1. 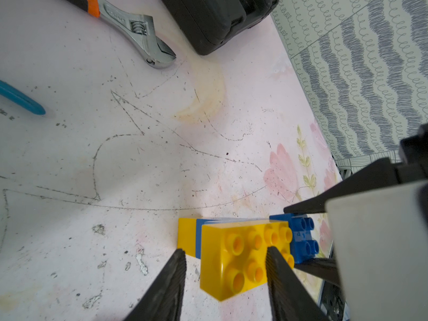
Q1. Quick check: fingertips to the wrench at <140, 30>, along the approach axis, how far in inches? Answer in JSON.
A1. {"result_in": 7.1}

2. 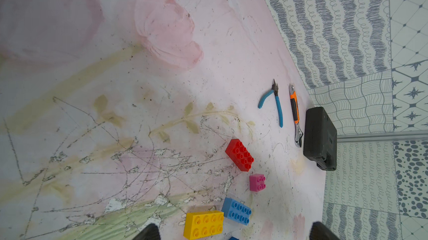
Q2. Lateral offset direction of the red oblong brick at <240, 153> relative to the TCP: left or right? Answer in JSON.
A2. {"result": "right"}

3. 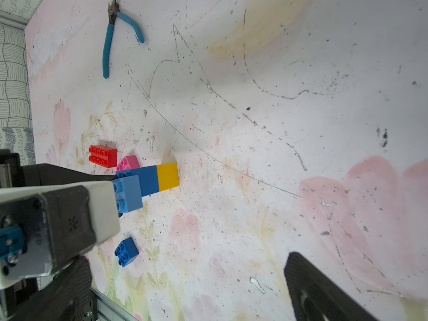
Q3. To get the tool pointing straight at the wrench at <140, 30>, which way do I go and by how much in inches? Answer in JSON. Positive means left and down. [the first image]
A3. {"left_in": 3.8, "down_in": -4.5}

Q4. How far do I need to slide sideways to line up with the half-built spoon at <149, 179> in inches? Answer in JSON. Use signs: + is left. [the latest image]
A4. {"left_in": 1.8}

